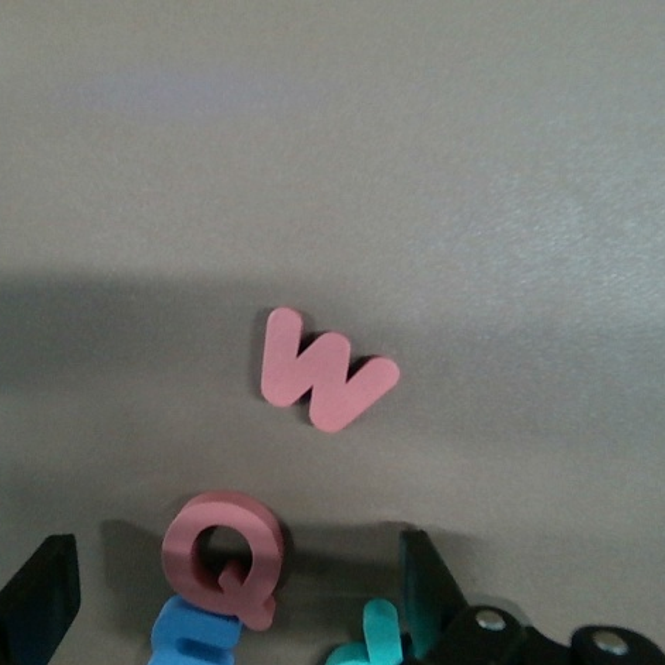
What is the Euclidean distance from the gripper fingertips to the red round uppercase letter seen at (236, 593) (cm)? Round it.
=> 2 centimeters
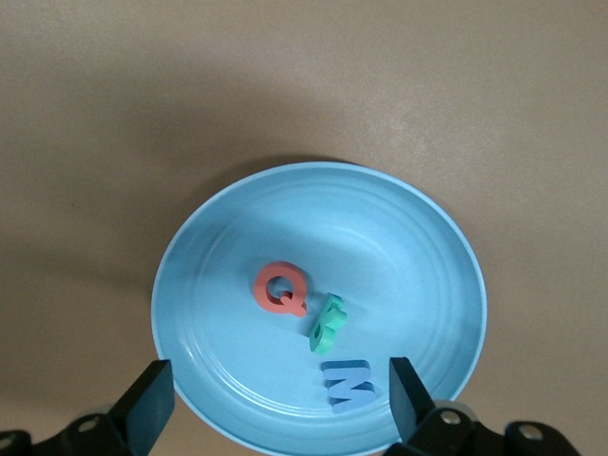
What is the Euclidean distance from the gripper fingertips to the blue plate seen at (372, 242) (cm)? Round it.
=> 9 centimeters
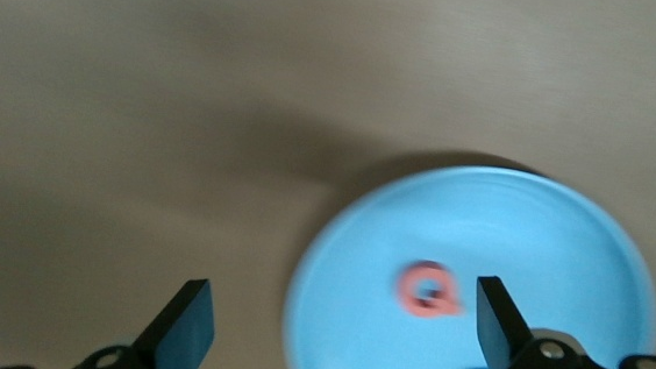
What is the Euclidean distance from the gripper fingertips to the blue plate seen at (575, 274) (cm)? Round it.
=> 16 centimeters
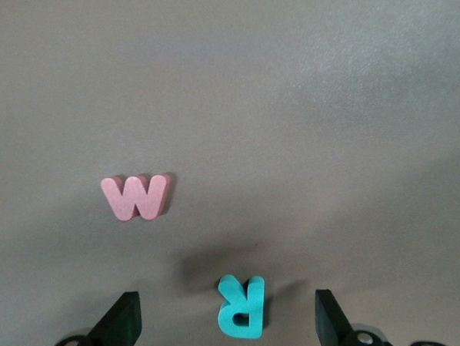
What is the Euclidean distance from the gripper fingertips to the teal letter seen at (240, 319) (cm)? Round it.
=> 2 centimeters
